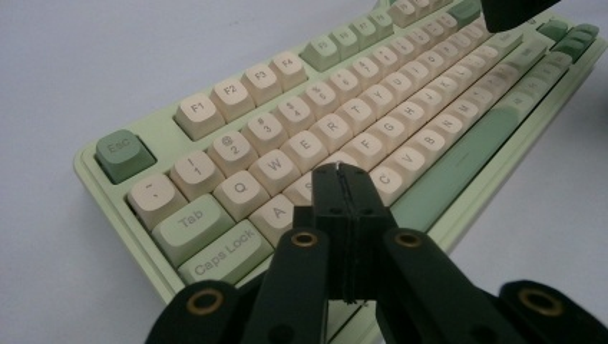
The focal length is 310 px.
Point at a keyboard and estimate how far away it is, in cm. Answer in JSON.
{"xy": [415, 96], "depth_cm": 17.7}
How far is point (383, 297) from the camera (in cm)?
7.2
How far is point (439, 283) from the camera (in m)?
0.06
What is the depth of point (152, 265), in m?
0.11
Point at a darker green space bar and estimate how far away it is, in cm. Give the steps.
Position in the image: (423, 204)
Opposite edges: (444, 154), (469, 180)
Size in the image = √((469 - 444)² + (180 - 154)²) = 36 px
Real size ≈ 1.7 cm
Depth = focal length × real size / size in the image = 310 × 1.7 / 36 = 14.6 cm
